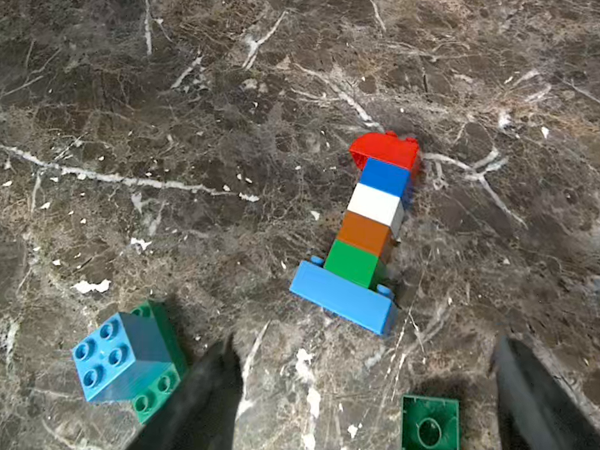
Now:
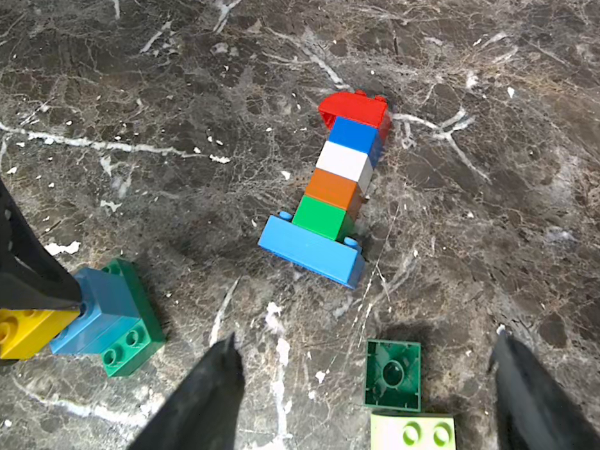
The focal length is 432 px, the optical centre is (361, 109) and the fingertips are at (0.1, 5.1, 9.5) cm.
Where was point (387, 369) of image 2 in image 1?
[424, 427]
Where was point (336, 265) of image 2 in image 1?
[369, 314]
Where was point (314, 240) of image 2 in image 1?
[346, 287]
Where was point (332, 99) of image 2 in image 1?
[363, 139]
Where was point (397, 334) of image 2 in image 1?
[432, 388]
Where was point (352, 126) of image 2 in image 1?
[383, 168]
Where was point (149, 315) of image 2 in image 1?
[179, 359]
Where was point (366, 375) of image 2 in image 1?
[402, 433]
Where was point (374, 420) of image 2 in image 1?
out of view
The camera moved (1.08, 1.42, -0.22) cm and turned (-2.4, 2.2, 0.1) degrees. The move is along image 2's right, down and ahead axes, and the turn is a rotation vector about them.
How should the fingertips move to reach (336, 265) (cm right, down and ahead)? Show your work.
Same point in image 1: (369, 314)
Lens distortion: small, but non-square pixels can throw off triangulation
Estimated depth ≈ 26.6 cm
Right of the camera ≈ -1.5 cm
Down from the camera ≈ 8.9 cm
From the fingertips = (right, down, depth) - fingertips = (-1.5, 8.9, 26.6) - (0.1, 5.1, 9.5) = (-1.6, 3.8, 17.1) cm
Between the fingers? no
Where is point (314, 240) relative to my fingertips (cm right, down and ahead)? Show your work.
Same point in image 1: (346, 287)
Lens distortion: small, but non-square pixels can throw off triangulation
Estimated depth ≈ 27.4 cm
Right of the camera ≈ -3.0 cm
Down from the camera ≈ 7.7 cm
From the fingertips = (right, down, depth) - fingertips = (-3.0, 7.7, 27.4) - (0.1, 5.1, 9.5) = (-3.1, 2.6, 17.9) cm
Between the fingers? no
